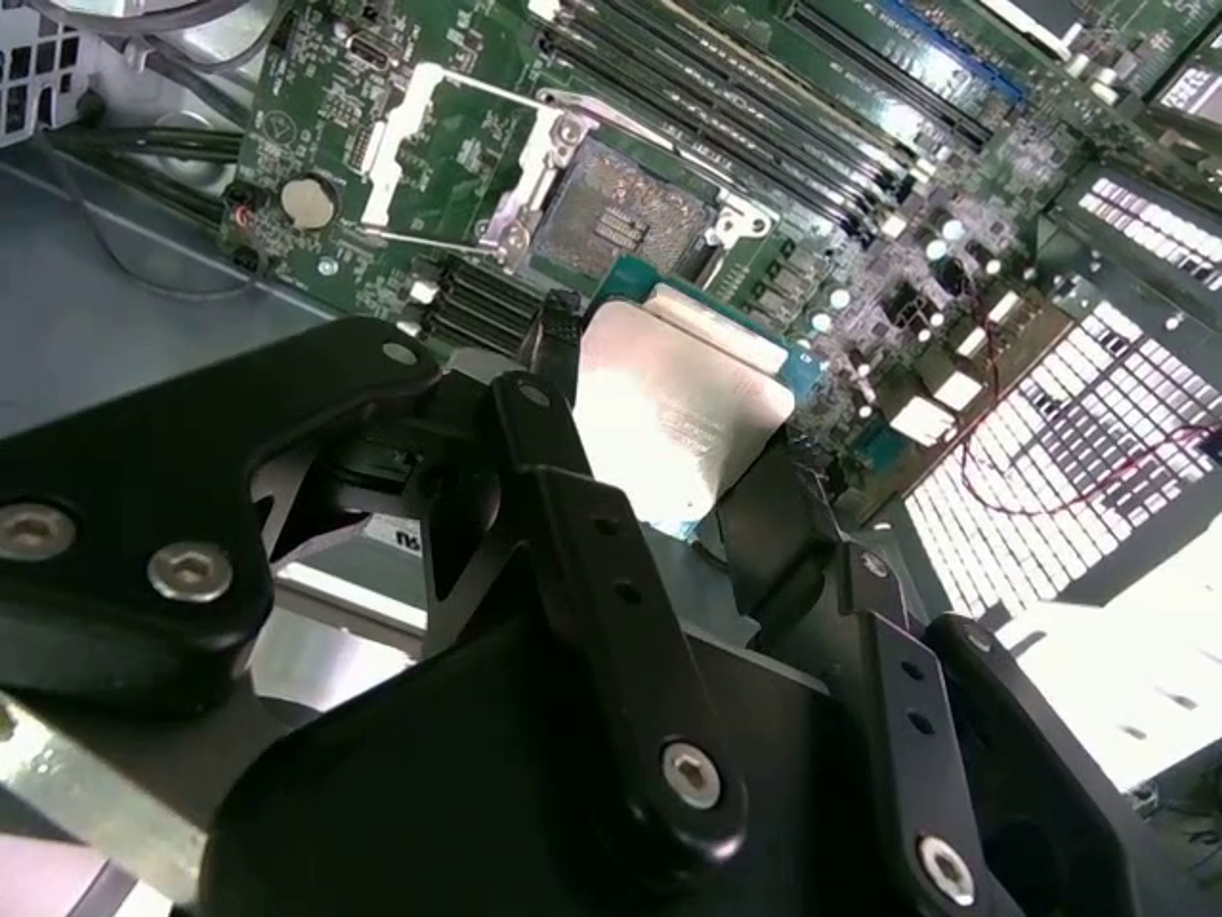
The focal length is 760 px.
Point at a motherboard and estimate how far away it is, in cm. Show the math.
Pixel: (842, 167)
Endpoints: (224, 234), (1037, 234)
Size in the image = 1037 - 224 = 813 px
Physical size ≈ 33.0 cm
Depth = focal length * physical size / size in the image = 760 * 33.0 / 813 = 30.8 cm
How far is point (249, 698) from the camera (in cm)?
6.5
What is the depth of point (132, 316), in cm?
26.5
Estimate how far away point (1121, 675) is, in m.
0.492
